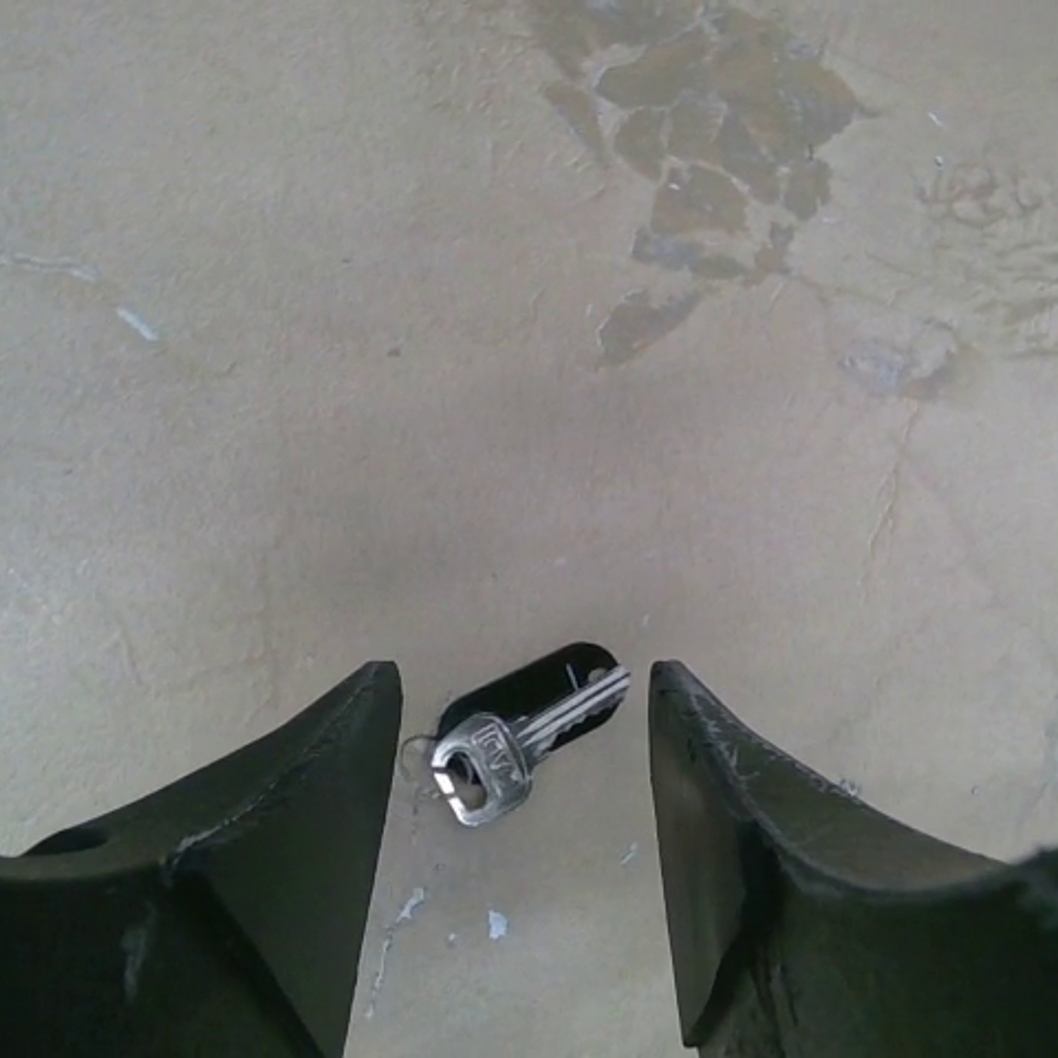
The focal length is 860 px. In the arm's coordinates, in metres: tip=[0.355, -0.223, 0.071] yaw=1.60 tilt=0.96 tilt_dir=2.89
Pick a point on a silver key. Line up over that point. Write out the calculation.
Silver key: at (499, 750)
Spot straight below the gripper: (445, 659)
Offset right in the picture ≈ 0.013 m
Offset up in the picture ≈ -0.022 m
Picture right, in the arm's axes = (cos(yaw), sin(yaw)) = (cos(1.60), sin(1.60)) = (-0.029, 1.000)
Picture up, in the arm's axes = (-sin(yaw), cos(yaw)) = (-1.000, -0.029)
Move = offset right × picture right + offset up × picture up = 0.013 × (-0.029, 1.000) + (-0.022) × (-1.000, -0.029) = (0.022, 0.014) m
Goal = tip + move = (0.355, -0.223) + (0.022, 0.014) = (0.377, -0.209) m
Length of the move = √(0.022² + 0.014²) = 0.026 m
Lined up before moving (within 0.02 m)? 0.026 ≥ 0.02, so no
